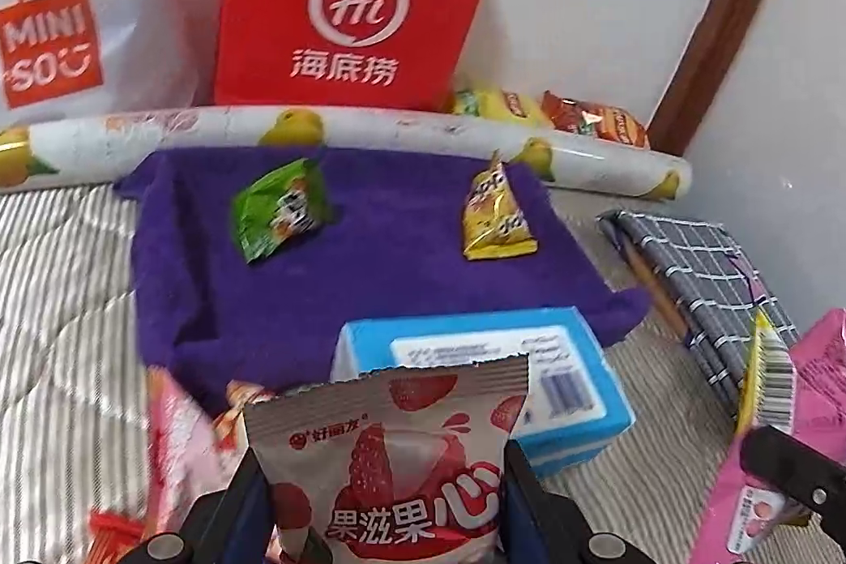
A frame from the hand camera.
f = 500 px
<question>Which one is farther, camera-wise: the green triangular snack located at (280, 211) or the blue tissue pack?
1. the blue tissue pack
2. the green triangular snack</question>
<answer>2.</answer>
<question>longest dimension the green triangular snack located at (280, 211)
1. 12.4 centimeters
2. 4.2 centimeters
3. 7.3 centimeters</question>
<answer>3.</answer>
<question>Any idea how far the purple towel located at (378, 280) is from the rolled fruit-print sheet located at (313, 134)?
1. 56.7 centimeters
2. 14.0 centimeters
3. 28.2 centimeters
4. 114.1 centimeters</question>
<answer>2.</answer>
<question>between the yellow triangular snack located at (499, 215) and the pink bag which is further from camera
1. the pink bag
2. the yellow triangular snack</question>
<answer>2.</answer>
